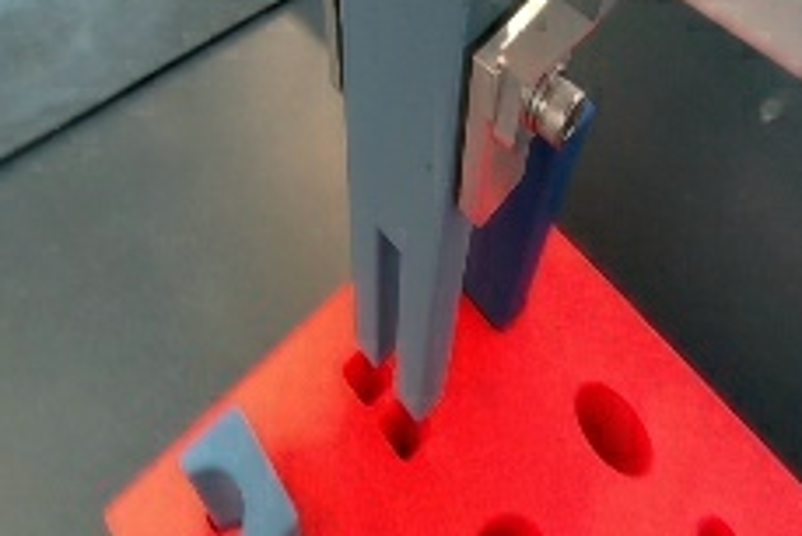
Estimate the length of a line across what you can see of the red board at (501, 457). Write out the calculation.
Physical span ≈ 26.8 cm
Edges: (162, 457), (772, 457)
Span in pixels = 772 − 162 = 610 px
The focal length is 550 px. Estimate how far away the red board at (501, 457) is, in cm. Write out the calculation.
Distance from the camera = focal length × physical span / span in pixels = 550 × 26.8 / 610 = 24.2 cm
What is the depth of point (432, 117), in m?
0.127
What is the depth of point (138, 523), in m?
0.217
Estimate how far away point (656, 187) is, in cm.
30.5
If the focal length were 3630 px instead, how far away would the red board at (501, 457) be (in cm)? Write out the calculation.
Distance from the camera = focal length × physical span / span in pixels = 3630 × 26.8 / 610 = 159.5 cm
